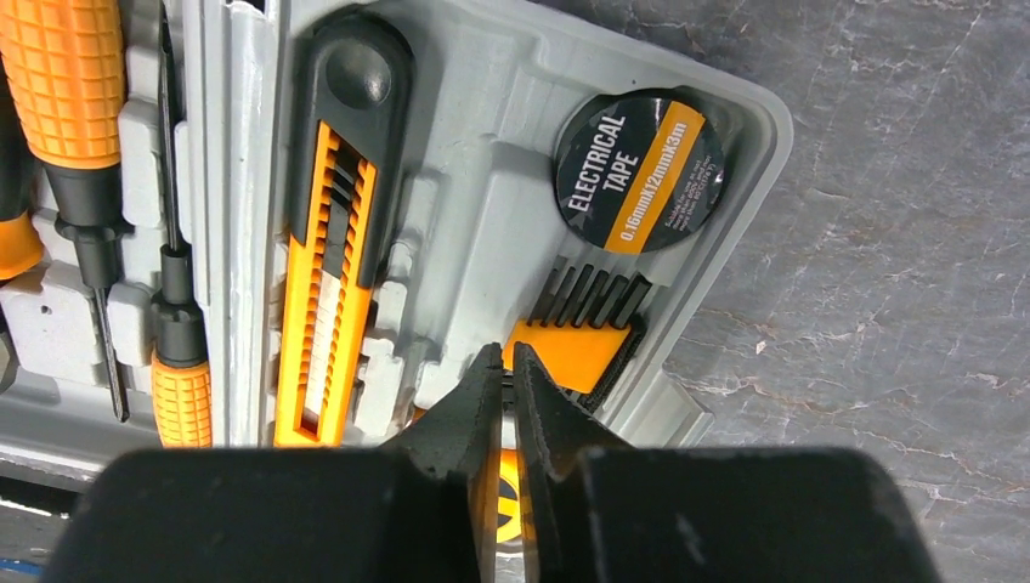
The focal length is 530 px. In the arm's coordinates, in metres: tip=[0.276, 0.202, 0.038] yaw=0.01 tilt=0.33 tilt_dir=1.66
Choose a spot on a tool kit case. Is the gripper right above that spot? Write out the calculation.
Tool kit case: pixel (477, 266)
Spot straight below the gripper: (509, 328)
Offset right in the image ~ -0.009 m
Offset up in the image ~ 0.022 m
Image right, in the arm's axes = (cos(yaw), sin(yaw)) = (cos(0.01), sin(0.01)) = (1.000, 0.010)
Image up, in the arm's axes = (-sin(yaw), cos(yaw)) = (-0.010, 1.000)
Move = offset right * image right + offset up * image up = -0.009 * (1.000, 0.010) + 0.022 * (-0.010, 1.000) = (-0.009, 0.022) m
New position = tip + move = (0.276, 0.202) + (-0.009, 0.022) = (0.267, 0.224) m
Length of the move = sqrt((-0.009)**2 + 0.022**2) = 0.024 m
Lined up (within 0.02 m)? 0.024 >= 0.02, so no
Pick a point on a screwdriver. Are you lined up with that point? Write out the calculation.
Screwdriver: pixel (58, 35)
Spot straight below the gripper: (509, 328)
Offset right in the image ~ -0.096 m
Offset up in the image ~ 0.082 m
Image right, in the arm's axes = (cos(yaw), sin(yaw)) = (cos(0.01), sin(0.01)) = (1.000, 0.010)
Image up, in the arm's axes = (-sin(yaw), cos(yaw)) = (-0.010, 1.000)
Move = offset right * image right + offset up * image up = -0.096 * (1.000, 0.010) + 0.082 * (-0.010, 1.000) = (-0.097, 0.081) m
New position = tip + move = (0.276, 0.202) + (-0.097, 0.081) = (0.179, 0.283) m
Length of the move = sqrt((-0.097)**2 + 0.081**2) = 0.126 m
Lined up (within 0.02 m)? 0.126 >= 0.02, so no
